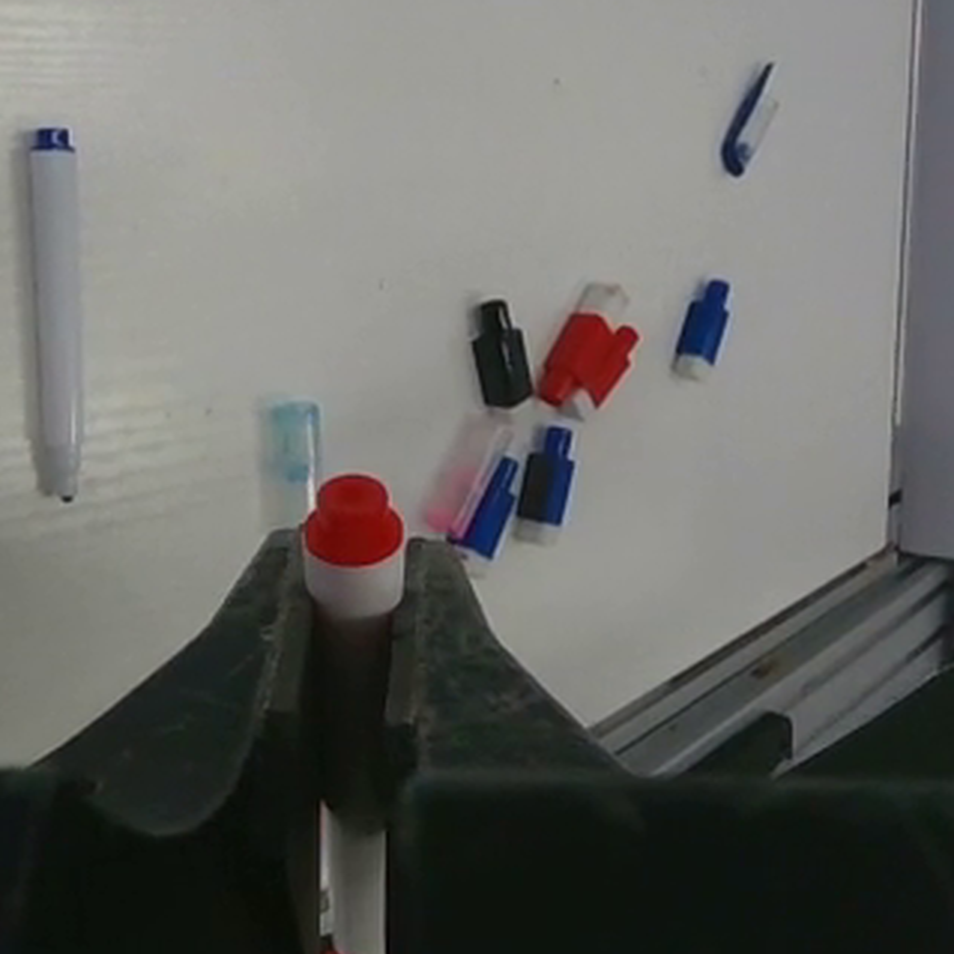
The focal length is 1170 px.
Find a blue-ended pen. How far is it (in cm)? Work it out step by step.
Position in the image: (55, 165)
Edge pixels: (53, 129), (60, 497)
Span in pixels = √((60 − 53)² + (497 − 129)²) = 368 px
Physical span ≈ 8.3 cm
Depth = focal length × physical span ÷ span in pixels = 1170 × 8.3 ÷ 368 = 26.4 cm
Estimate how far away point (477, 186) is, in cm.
36.4
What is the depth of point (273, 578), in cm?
12.4
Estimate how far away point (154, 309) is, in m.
0.287
